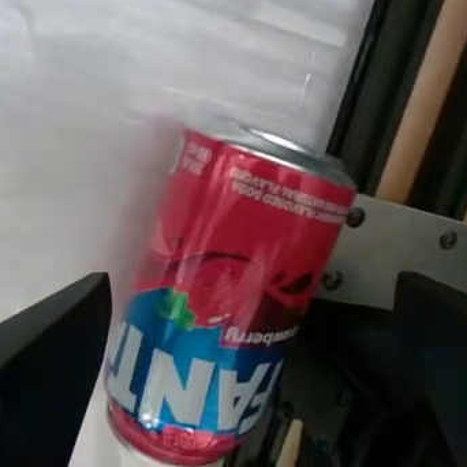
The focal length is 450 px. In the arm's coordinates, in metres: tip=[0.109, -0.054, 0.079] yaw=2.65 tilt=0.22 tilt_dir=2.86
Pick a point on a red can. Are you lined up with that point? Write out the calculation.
Red can: at (231, 290)
Going straight down, the gripper lands at: (233, 260)
Gap right in the picture ≈ -0.001 m
Gap up in the picture ≈ -0.009 m
Picture right, in the arm's axes = (cos(yaw), sin(yaw)) = (cos(2.65), sin(2.65)) = (-0.882, 0.472)
Picture up, in the arm's axes = (-sin(yaw), cos(yaw)) = (-0.472, -0.882)
Move = gap right * picture right + gap up * picture up = -0.001 * (-0.882, 0.472) + (-0.009) * (-0.472, -0.882) = (0.005, 0.007) m
New position = tip + move = (0.109, -0.054) + (0.005, 0.007) = (0.114, -0.047) m
Length of the move = sqrt(0.005^2 + 0.007^2) = 0.009 m
Lined up (within 0.02 m)? 0.009 < 0.02, so yes
